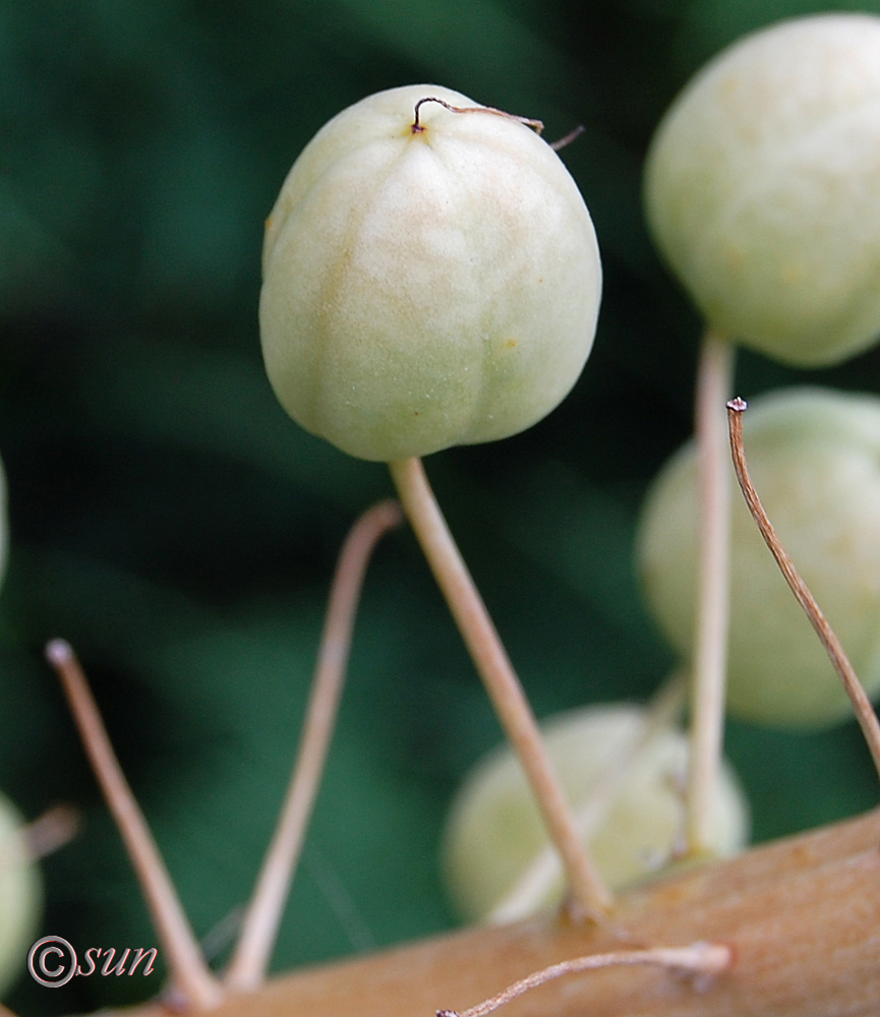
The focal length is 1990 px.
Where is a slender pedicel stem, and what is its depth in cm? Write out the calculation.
Pixel: (709, 585)
Edge pixels: (701, 853), (717, 337)
Size in pixels = √((717 - 701)² + (853 - 337)²) = 516 px
Actual size ≈ 2.3 cm
Depth = focal length × actual size / size in pixels = 1990 × 2.3 / 516 = 8.9 cm
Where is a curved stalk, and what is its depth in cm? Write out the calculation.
Pixel: (309, 753)
Edge pixels: (244, 989), (378, 504)
Size in pixels = √((378 - 244)² + (989 - 504)²) = 503 px
Actual size ≈ 2.3 cm
Depth = focal length × actual size / size in pixels = 1990 × 2.3 / 503 = 9.1 cm
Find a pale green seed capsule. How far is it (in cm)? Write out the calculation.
Pixel: (427, 280)
Edge pixels: (385, 460), (467, 100)
Size in pixels = √((467 - 385)² + (460 - 100)²) = 369 px
Actual size ≈ 1.3 cm
Depth = focal length × actual size / size in pixels = 1990 × 1.3 / 369 = 7.0 cm
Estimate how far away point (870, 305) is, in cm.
8.9
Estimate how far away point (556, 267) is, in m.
0.07
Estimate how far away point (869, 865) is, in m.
0.07
